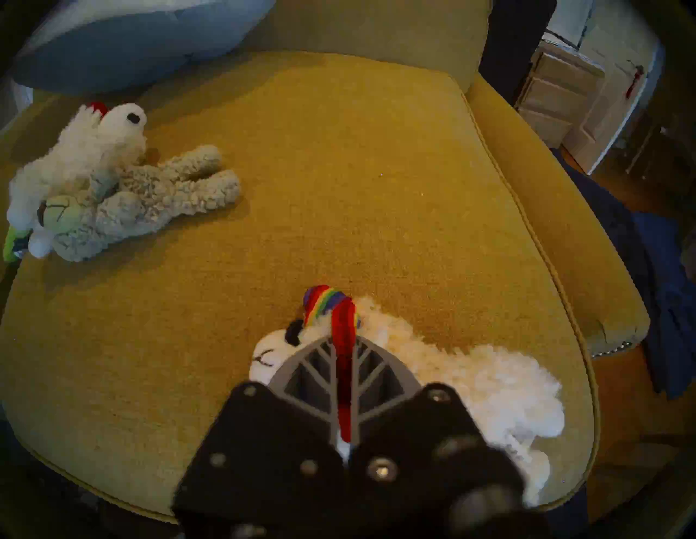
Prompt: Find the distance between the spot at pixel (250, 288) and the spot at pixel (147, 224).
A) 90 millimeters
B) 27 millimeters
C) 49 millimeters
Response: A) 90 millimeters

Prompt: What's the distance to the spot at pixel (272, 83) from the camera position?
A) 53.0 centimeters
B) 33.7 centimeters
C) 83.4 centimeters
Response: B) 33.7 centimeters

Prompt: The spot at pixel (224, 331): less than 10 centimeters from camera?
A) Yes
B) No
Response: B) No

